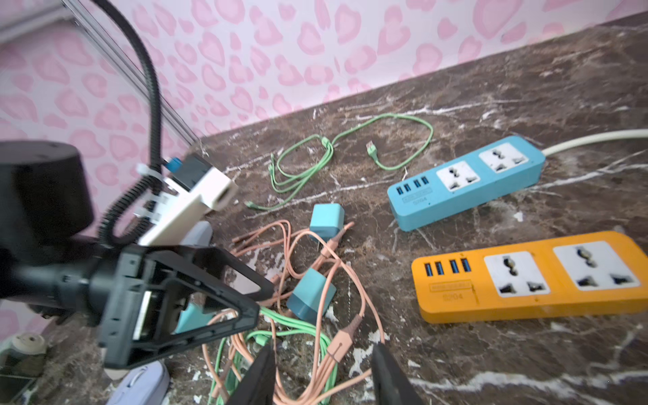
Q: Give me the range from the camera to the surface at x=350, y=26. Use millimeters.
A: ~477mm
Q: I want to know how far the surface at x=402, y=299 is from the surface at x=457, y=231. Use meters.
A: ~0.097m
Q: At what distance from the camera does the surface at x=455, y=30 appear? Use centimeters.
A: ~43.8cm
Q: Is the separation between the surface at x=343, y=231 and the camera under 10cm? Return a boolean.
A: False
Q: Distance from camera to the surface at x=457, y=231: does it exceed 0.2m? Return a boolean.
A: True
